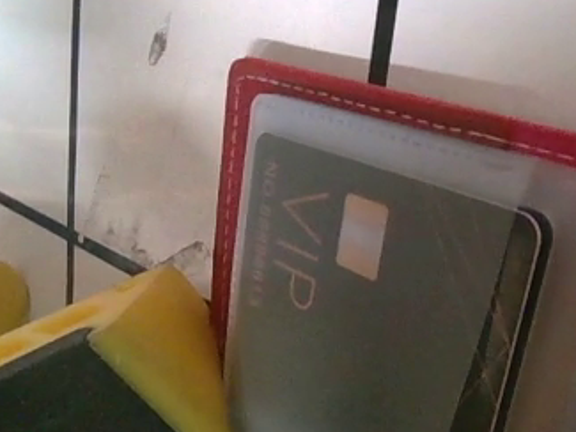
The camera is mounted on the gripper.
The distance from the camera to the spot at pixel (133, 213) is 16.8 centimeters.
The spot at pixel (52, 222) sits 20.0 centimeters from the camera.
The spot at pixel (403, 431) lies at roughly 10.2 centimeters from the camera.
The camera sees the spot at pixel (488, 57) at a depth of 9.5 centimeters.
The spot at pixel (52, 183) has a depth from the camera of 19.8 centimeters.
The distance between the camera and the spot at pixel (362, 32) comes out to 11.2 centimeters.
